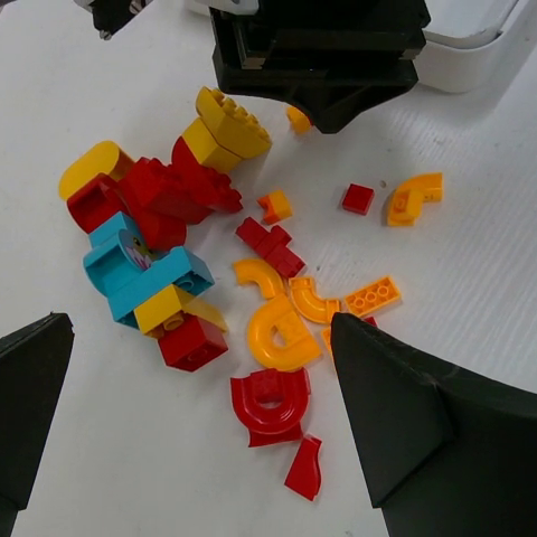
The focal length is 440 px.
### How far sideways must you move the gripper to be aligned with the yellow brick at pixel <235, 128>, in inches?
Right 0.8 in.

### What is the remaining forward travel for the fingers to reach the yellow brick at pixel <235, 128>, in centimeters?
17.8 cm.

